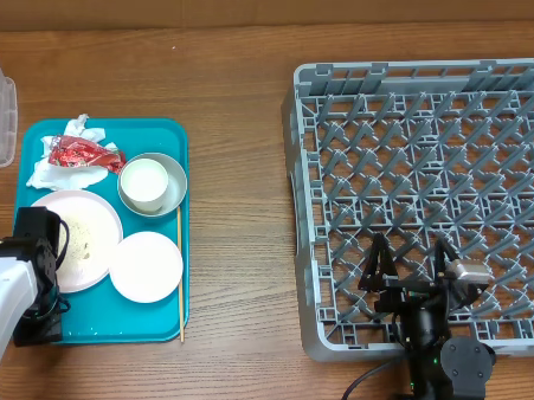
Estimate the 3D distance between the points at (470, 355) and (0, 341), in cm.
49.3
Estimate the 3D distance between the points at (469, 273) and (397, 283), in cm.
11.1
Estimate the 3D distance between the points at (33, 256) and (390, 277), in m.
0.434
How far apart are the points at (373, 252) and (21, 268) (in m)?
0.456
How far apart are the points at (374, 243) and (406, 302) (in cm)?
9.3
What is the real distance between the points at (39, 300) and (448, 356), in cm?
48.5
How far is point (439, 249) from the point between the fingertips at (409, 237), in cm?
4.9
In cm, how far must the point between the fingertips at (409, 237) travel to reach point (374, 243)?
5.3
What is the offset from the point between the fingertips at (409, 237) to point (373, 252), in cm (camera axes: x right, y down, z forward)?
-5.4, 2.0, -1.3
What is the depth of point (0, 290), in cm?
54.3
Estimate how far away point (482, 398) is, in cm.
57.2
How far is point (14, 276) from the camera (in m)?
0.569
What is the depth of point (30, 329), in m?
0.761
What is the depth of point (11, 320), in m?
0.549
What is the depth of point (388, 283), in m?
0.677
